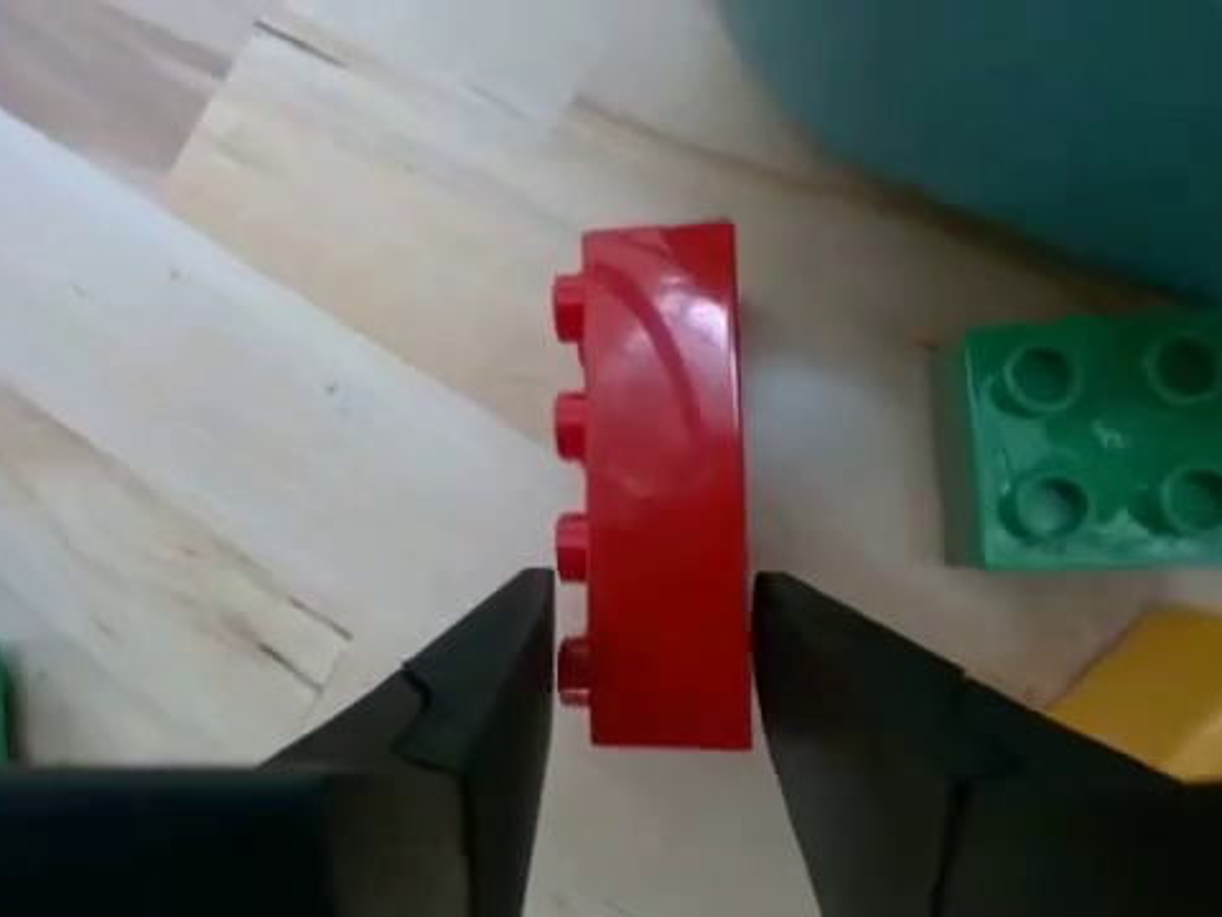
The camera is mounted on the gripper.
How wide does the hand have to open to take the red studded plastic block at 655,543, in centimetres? My estimate is 1.8cm.
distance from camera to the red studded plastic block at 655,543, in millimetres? Looks like 99mm.
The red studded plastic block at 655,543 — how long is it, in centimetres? Around 6.3cm long.
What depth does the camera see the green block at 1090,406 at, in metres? I'd estimate 0.101m.
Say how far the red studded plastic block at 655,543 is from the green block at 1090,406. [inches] Best guess: 2.2in.
